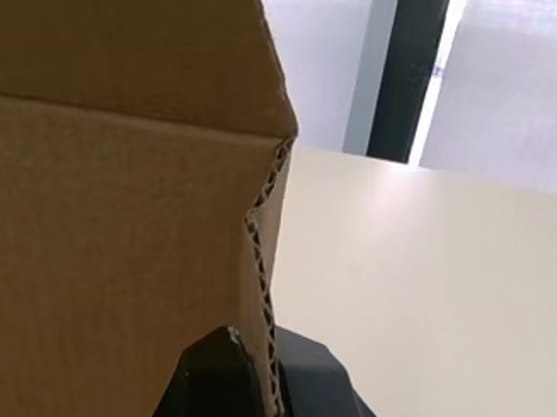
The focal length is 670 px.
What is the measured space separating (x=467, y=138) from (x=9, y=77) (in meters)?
0.83

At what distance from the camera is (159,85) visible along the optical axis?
0.09m

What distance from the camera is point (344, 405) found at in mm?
71

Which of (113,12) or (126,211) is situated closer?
(113,12)

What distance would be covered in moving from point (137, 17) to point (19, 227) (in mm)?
48

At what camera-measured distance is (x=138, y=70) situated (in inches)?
3.47

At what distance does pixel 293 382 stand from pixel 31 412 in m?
0.10

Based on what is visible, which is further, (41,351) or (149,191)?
(41,351)

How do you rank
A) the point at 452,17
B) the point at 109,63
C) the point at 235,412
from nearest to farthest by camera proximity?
the point at 235,412
the point at 109,63
the point at 452,17

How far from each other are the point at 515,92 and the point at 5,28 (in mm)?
817

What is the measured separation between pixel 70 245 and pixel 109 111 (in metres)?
0.03

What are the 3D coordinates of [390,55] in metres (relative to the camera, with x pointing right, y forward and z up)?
(0.124, 0.808, 0.173)

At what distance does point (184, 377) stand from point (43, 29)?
48 millimetres

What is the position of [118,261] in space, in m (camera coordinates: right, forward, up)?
(-0.027, 0.111, -0.009)

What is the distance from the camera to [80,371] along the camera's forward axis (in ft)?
0.43

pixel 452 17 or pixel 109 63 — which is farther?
pixel 452 17

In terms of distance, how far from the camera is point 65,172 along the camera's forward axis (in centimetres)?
10.2

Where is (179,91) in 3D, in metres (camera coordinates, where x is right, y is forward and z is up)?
(-0.013, 0.089, 0.015)

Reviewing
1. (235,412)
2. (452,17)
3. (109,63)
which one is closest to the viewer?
(235,412)

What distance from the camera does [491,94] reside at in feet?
2.77

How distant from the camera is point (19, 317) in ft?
0.41

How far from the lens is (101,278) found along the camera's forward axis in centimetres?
11.4

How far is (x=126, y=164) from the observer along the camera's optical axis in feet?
0.32
